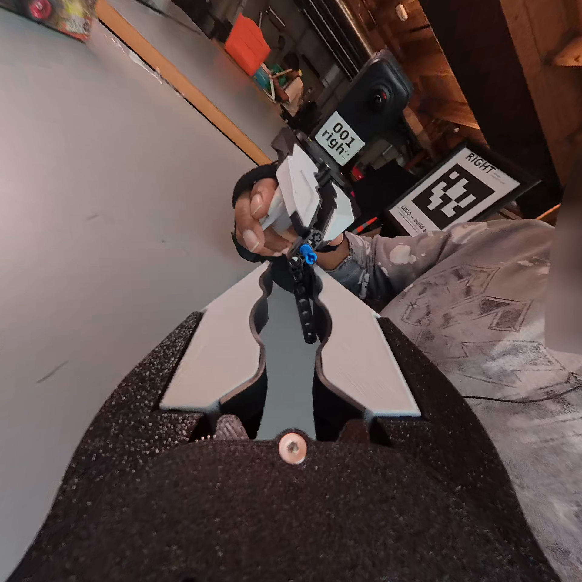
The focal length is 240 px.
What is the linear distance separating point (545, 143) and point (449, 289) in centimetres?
512.2

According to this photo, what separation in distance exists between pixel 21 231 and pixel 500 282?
1.424 feet

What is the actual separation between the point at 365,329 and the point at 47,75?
417 millimetres

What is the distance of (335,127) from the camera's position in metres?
0.225

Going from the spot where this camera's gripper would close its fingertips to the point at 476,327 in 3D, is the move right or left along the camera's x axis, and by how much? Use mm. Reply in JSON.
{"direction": "right", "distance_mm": 202}

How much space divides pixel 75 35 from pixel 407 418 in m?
0.584

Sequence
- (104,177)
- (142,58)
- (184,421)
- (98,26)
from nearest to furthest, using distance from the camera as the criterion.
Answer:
(184,421) < (104,177) < (98,26) < (142,58)

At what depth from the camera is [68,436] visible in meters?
0.119

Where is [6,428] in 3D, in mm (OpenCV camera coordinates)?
(-125, 60, 107)

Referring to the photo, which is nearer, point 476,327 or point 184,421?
point 184,421

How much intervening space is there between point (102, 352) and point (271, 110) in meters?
1.518

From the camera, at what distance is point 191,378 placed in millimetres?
70

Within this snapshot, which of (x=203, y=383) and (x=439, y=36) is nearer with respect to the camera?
(x=203, y=383)

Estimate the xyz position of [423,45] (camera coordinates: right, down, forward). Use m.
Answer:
(2.540, -4.683, 4.666)

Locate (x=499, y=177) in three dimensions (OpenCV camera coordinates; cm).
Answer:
(55.1, -30.1, 64.6)

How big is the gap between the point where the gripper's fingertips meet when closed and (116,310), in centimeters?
12.5

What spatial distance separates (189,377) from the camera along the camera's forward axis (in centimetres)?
7.1

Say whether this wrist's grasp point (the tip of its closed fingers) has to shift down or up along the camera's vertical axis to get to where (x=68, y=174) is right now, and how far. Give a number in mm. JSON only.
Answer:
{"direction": "up", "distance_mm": 85}

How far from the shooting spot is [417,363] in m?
0.076

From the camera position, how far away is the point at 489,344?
248 mm

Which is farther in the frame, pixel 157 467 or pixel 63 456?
pixel 63 456

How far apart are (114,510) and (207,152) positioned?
0.514m

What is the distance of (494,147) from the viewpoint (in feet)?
12.017

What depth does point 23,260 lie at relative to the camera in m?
0.149

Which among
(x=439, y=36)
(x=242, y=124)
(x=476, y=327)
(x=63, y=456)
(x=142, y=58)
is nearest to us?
(x=63, y=456)

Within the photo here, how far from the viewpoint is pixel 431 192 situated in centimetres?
75.3

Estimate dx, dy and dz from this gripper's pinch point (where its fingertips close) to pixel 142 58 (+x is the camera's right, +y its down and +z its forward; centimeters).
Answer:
(-29.8, -45.1, 33.7)
